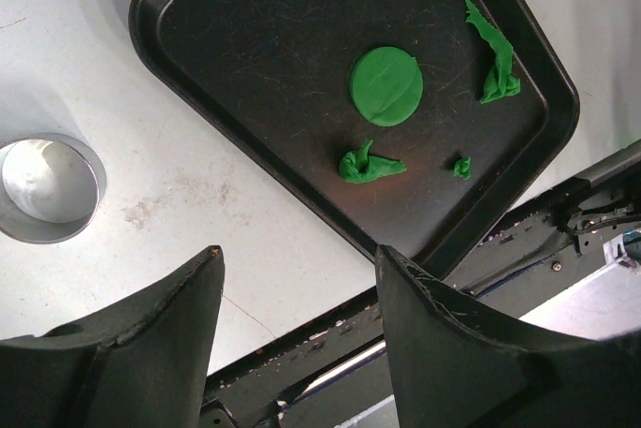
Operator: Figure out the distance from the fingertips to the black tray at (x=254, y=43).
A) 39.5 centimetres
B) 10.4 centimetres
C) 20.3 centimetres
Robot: C
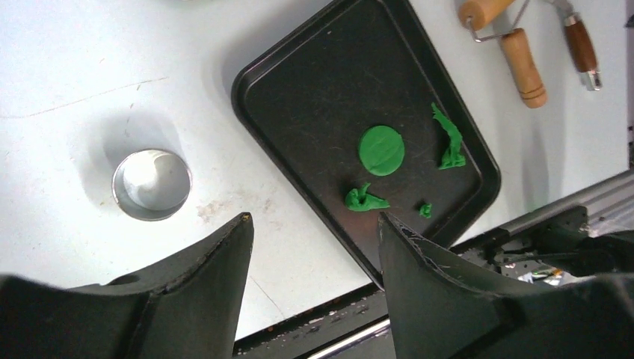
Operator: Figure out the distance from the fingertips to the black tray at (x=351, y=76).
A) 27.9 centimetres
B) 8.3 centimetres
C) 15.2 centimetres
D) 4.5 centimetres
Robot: A
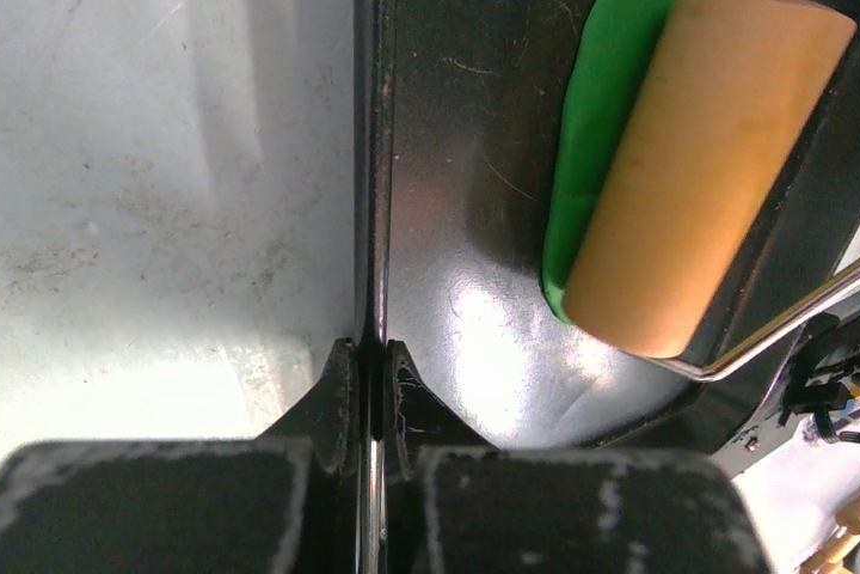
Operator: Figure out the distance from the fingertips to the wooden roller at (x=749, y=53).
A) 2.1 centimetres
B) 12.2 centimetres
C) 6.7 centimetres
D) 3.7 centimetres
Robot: B
